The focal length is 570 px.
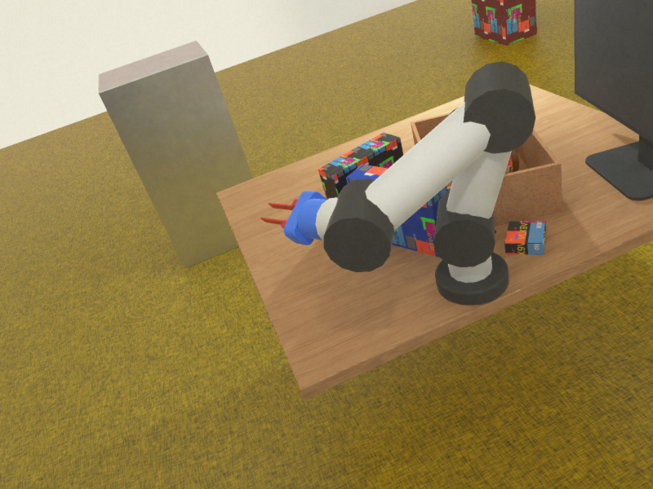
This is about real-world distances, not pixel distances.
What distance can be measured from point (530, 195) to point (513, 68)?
0.383 meters

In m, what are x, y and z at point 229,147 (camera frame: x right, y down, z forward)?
(-0.418, -0.422, 2.475)

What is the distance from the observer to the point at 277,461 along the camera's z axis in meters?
1.690

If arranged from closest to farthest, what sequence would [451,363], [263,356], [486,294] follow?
[486,294] → [451,363] → [263,356]

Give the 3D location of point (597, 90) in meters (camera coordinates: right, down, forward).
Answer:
(0.653, -0.371, 1.381)

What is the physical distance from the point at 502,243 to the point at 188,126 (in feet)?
5.181

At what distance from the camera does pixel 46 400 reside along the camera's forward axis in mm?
2170

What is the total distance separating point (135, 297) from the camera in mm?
2595

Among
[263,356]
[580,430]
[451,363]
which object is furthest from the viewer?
[263,356]

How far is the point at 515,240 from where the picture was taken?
115.6 centimetres

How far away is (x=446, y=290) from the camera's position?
108.7 cm

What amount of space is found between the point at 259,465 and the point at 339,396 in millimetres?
324

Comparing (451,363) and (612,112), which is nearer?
(612,112)

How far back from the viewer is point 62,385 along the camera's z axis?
2.216 metres

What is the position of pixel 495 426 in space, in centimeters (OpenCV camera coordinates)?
(47.3, 51.2, 160.5)

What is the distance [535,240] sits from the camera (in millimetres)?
1141

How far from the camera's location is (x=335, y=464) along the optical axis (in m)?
1.632

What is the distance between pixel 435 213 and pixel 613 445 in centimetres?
84.0

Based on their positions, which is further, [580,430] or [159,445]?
[159,445]

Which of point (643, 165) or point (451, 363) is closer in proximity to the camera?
point (643, 165)

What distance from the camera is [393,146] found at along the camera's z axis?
1.377 meters

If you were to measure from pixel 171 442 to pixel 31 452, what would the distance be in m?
0.534

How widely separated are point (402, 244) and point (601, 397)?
804 mm
